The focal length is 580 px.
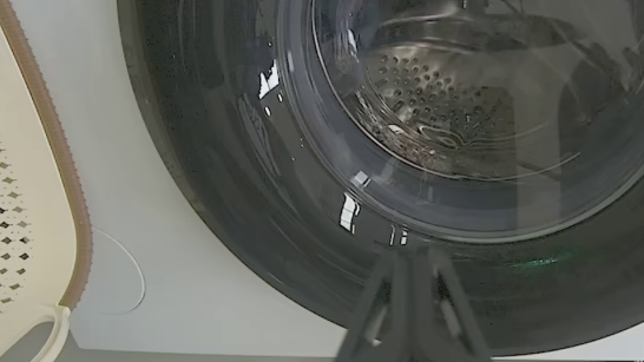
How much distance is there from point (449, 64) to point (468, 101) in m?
0.03

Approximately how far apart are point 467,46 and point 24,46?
30.5 centimetres

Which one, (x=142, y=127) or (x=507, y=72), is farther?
(x=142, y=127)

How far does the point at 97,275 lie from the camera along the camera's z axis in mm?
562

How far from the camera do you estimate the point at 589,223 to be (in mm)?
387

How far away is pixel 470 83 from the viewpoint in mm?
392

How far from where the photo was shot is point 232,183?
417 millimetres

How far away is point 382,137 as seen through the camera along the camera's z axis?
426mm

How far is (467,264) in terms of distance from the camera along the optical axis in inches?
16.65

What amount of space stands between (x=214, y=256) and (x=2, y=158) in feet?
0.56

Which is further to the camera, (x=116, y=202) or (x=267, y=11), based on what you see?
(x=116, y=202)

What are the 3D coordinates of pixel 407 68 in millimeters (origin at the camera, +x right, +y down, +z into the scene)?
(60, -79, 401)

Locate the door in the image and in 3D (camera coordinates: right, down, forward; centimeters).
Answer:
(204, 107), at (-7.5, -4.8, 39.8)

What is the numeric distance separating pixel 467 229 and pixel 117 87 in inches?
11.05

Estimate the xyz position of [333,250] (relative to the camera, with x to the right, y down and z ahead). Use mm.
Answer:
(10, 52, 431)

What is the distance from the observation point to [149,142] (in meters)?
0.47

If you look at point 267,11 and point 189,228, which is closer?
point 267,11

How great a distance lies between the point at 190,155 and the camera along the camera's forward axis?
0.41 m
